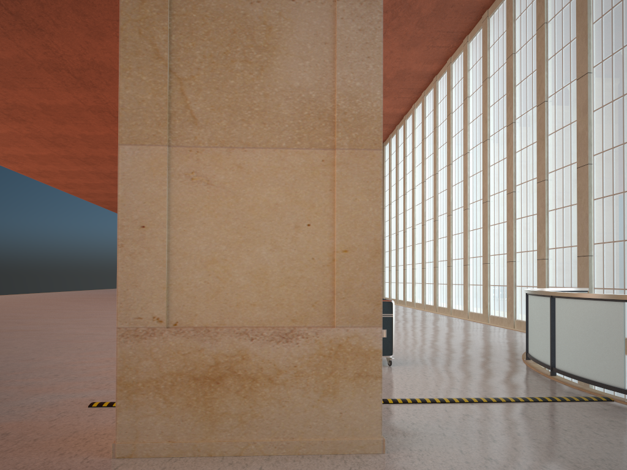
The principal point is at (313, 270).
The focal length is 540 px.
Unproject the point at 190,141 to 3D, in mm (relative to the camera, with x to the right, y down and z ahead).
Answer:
(-1414, -1478, 6211)

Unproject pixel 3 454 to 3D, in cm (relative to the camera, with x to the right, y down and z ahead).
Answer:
(-353, 209, 617)

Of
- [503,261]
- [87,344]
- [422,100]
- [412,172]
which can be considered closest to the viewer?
[87,344]

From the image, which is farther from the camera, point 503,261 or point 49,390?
point 503,261

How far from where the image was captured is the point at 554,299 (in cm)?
1123

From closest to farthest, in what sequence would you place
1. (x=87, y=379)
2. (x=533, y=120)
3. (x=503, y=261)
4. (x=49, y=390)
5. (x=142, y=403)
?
(x=142, y=403), (x=49, y=390), (x=87, y=379), (x=533, y=120), (x=503, y=261)

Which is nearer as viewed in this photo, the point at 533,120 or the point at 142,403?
the point at 142,403

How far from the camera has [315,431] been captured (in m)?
6.22

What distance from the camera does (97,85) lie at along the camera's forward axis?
141 ft

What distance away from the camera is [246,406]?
618cm

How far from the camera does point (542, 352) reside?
1185 cm

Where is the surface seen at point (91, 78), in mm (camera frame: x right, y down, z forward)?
(-17009, -14710, 41520)

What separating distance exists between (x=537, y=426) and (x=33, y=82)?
152ft

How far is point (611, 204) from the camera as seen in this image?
63.7 feet

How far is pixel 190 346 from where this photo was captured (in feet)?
20.2

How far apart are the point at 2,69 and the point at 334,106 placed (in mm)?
42558

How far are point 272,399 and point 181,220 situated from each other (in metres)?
2.30

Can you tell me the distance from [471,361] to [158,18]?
10473 mm

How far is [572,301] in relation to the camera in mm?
10380

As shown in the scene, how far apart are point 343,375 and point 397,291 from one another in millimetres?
47927

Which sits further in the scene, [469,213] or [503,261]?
[469,213]

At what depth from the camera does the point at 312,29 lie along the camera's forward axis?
633 cm

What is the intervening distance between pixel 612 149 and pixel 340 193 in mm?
17027
